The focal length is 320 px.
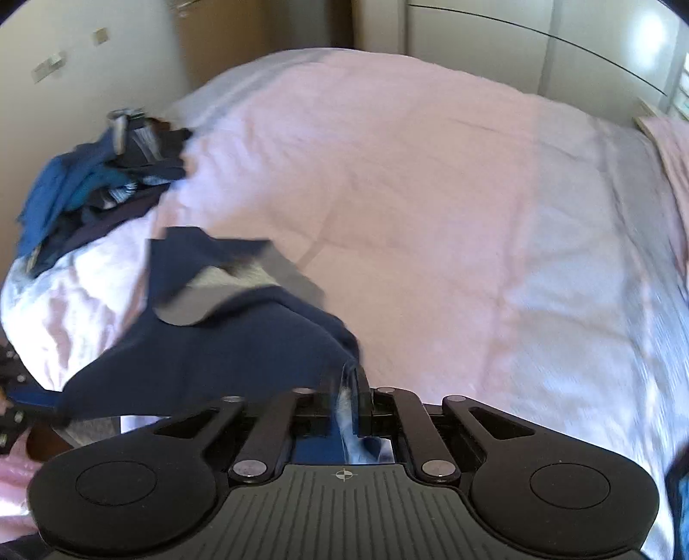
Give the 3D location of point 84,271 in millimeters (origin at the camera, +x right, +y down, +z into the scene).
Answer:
(-496, -52, 453)

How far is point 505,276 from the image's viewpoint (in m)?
0.44

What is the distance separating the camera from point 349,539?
1.61 inches

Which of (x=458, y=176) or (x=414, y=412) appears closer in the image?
(x=414, y=412)

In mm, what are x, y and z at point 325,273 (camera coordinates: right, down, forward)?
(-31, -36, 452)

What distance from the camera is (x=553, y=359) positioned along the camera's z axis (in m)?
0.36

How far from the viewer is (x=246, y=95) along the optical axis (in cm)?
78.8

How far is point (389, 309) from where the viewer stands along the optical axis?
0.42 metres

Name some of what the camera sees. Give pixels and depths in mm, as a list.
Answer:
- pink bedspread (430, 194): 540 mm

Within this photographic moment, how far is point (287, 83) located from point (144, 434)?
103.5cm

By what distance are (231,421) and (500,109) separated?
3.242 feet

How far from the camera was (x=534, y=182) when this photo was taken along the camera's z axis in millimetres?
564

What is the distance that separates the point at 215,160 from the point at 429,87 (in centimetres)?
64.6

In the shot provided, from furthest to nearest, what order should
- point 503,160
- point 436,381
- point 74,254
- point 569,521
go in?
point 503,160, point 74,254, point 436,381, point 569,521

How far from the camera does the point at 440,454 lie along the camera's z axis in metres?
0.06

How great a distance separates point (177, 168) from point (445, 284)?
0.60m

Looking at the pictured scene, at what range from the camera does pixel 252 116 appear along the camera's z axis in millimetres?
719

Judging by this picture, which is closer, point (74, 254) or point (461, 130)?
point (74, 254)
